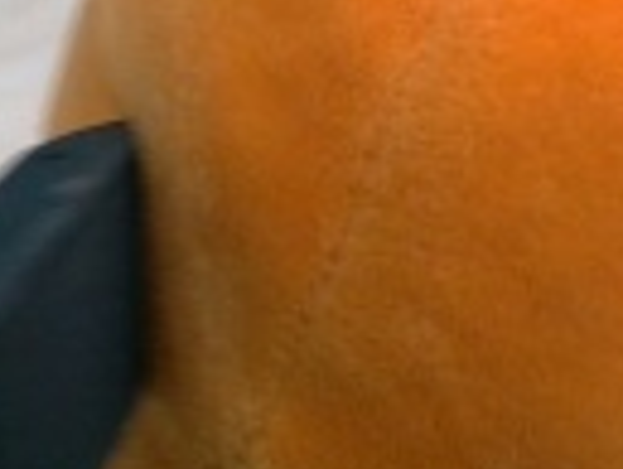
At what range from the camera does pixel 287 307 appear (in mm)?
80

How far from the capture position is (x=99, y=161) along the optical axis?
85 mm

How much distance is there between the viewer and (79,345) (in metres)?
0.080

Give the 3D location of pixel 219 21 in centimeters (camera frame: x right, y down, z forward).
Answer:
(-0.7, -1.7, 8.2)

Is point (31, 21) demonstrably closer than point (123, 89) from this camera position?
No

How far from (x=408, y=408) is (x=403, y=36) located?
27 mm

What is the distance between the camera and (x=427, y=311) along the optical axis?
0.250 ft

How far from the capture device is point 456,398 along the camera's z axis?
0.077 meters

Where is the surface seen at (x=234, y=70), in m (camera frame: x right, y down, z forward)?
(-0.006, -0.013, 0.081)

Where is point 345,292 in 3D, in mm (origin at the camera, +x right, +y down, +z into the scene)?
(3, 4, 77)

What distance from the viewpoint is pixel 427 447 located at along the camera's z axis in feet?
0.258

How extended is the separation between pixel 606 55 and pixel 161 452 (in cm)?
4.8

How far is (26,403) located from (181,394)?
0.018 metres

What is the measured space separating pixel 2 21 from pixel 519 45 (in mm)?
194

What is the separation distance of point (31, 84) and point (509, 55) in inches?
6.96

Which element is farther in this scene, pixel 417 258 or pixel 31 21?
pixel 31 21

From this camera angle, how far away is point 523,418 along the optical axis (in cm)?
7.6

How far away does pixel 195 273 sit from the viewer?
0.280 feet

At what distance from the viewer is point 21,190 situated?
0.082 metres

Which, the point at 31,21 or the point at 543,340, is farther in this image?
the point at 31,21
